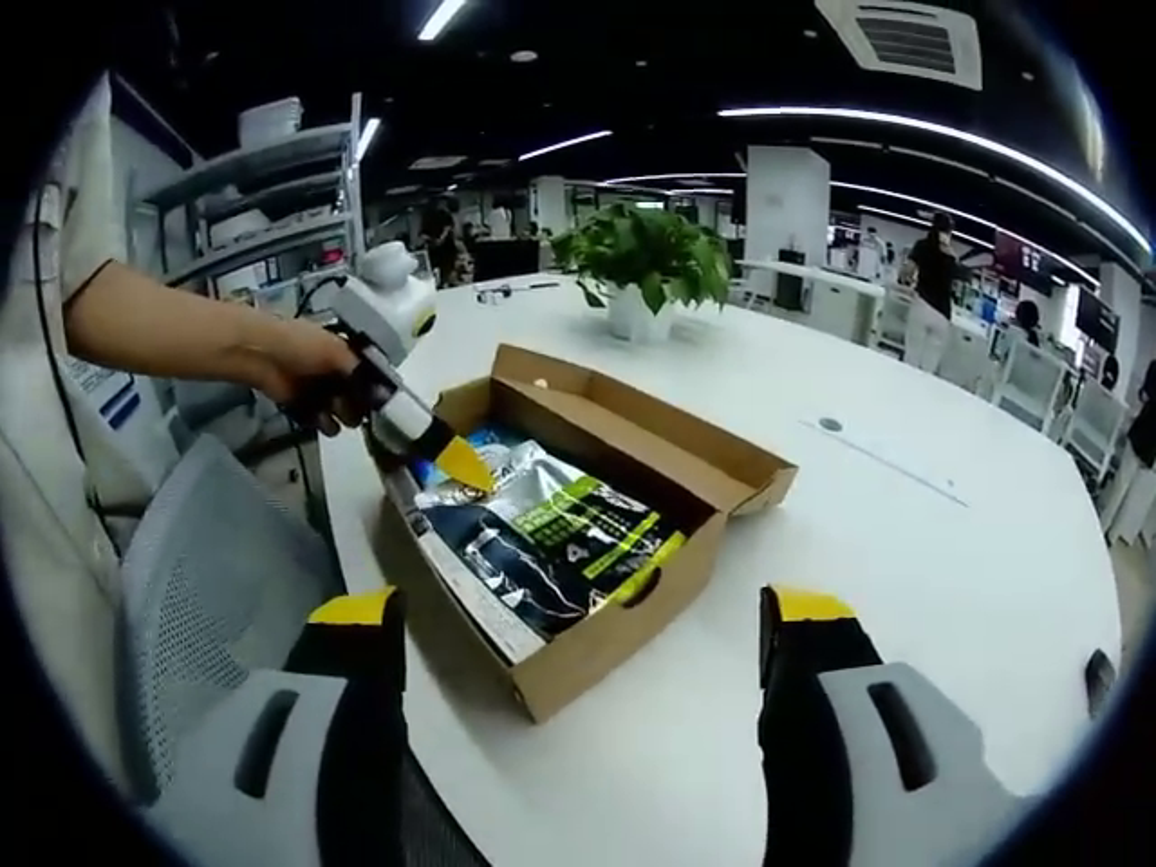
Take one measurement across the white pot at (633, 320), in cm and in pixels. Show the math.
Actual size ≈ 13.1 cm
Edges: (610, 308), (670, 321)
Size in pixels = sqrt((670 - 610)^2 + (321 - 308)^2) = 61 px
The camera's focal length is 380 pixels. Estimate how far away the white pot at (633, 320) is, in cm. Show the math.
Distance from the camera = focal length * actual size / size in pixels = 380 * 13.1 / 61 = 81.6 cm
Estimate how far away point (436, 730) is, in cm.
16.7
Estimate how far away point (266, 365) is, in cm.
21.1
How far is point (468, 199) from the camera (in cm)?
561.7
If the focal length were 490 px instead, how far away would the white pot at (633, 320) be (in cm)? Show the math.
Distance from the camera = focal length * actual size / size in pixels = 490 * 13.1 / 61 = 105.2 cm
